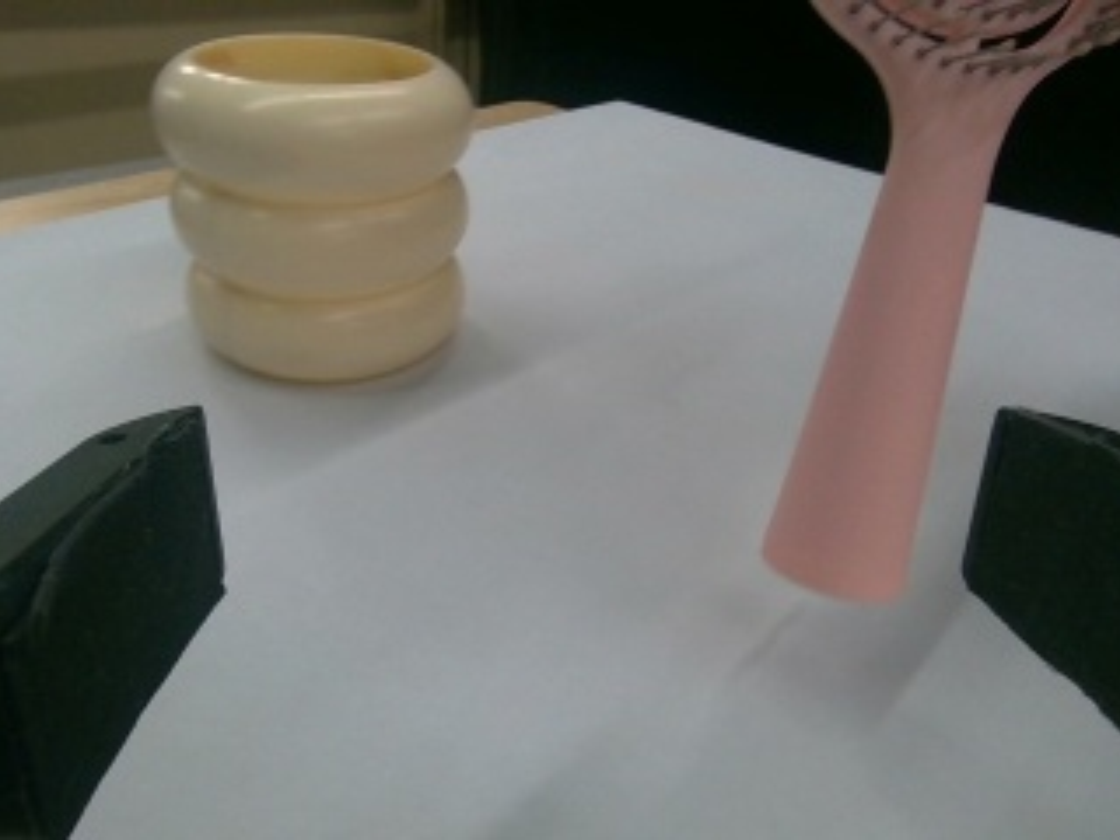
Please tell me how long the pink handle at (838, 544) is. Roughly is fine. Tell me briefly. Best guess, 9 cm.
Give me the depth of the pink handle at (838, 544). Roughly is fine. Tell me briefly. 16 cm from the camera.
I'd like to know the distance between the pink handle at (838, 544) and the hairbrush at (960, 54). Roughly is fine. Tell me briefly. Around 9 cm.
